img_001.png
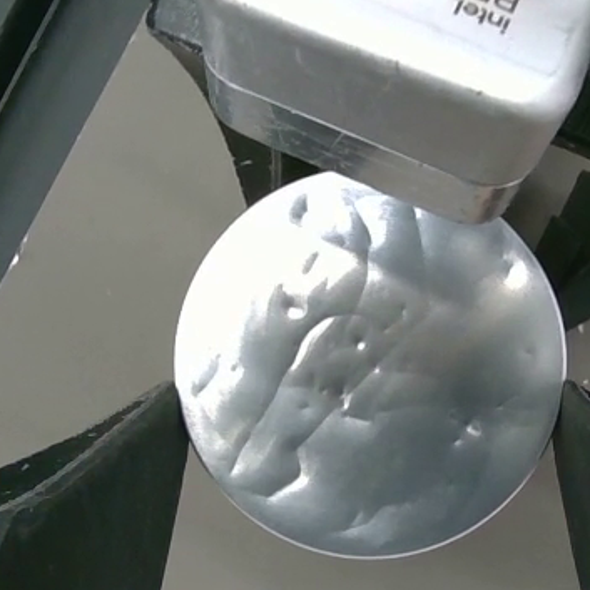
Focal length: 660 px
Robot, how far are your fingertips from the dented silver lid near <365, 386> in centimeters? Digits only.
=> 1
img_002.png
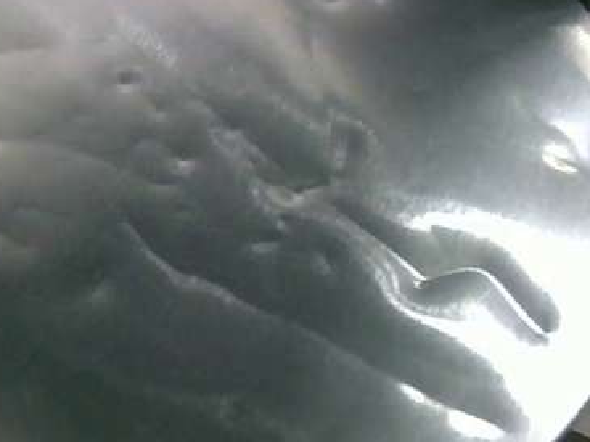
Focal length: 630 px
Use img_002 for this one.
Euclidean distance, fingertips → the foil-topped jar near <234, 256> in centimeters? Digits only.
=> 9
